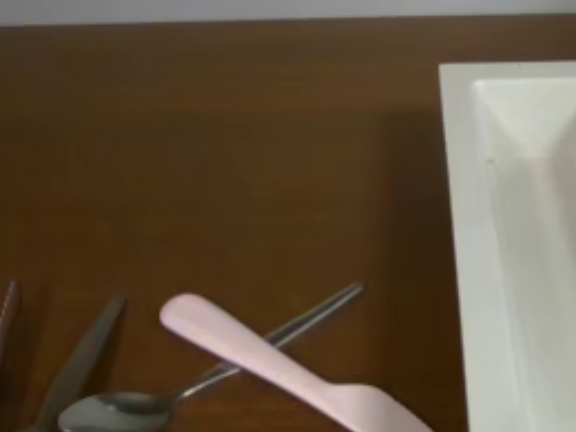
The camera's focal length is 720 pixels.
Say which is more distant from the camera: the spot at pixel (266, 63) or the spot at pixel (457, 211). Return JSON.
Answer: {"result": "spot at pixel (266, 63)"}
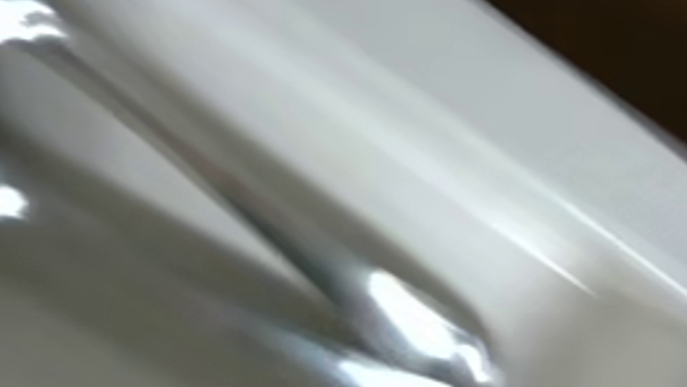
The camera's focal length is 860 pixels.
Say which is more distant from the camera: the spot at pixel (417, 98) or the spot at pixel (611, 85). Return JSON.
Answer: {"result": "spot at pixel (611, 85)"}
